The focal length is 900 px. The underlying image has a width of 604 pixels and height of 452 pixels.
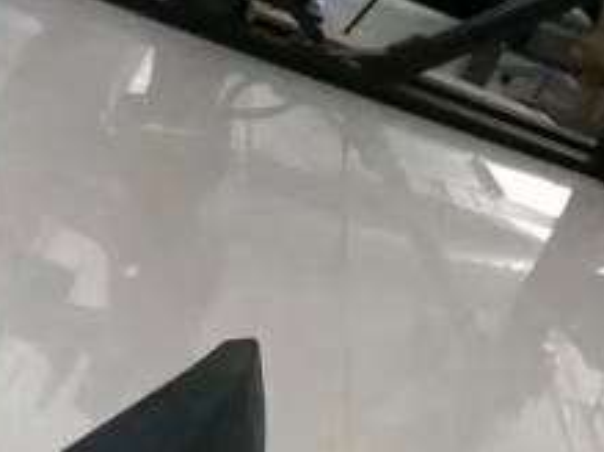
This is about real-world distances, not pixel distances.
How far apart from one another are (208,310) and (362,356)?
7.2cm

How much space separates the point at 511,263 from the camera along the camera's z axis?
54.4 cm

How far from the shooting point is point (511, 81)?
2.766 ft

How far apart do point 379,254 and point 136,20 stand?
29.2 cm

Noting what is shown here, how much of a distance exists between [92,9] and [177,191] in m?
0.246

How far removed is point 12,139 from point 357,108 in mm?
299

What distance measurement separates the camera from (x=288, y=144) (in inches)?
22.56

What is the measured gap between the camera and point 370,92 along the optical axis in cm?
72.3

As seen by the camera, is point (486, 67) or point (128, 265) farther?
point (486, 67)

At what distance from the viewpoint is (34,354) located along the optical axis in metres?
0.326

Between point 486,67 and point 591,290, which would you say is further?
point 486,67

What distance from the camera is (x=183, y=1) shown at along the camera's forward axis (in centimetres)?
68.5

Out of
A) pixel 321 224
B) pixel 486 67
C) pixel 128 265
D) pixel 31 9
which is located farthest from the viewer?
pixel 486 67

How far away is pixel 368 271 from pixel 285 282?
59 mm

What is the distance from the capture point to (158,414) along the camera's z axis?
8.2cm

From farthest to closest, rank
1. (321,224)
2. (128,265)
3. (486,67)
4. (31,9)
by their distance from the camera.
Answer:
1. (486,67)
2. (31,9)
3. (321,224)
4. (128,265)

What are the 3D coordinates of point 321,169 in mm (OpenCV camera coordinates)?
(13, -35, 563)

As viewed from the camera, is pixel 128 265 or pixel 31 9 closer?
pixel 128 265

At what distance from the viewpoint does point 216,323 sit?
38.1 centimetres

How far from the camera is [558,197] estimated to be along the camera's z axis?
0.684m

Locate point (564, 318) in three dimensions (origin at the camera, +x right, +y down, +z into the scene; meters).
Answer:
(0.152, 0.053, 0.505)

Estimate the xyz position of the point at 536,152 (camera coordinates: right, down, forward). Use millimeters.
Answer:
(199, -62, 744)

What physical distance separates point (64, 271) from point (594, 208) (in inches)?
18.13
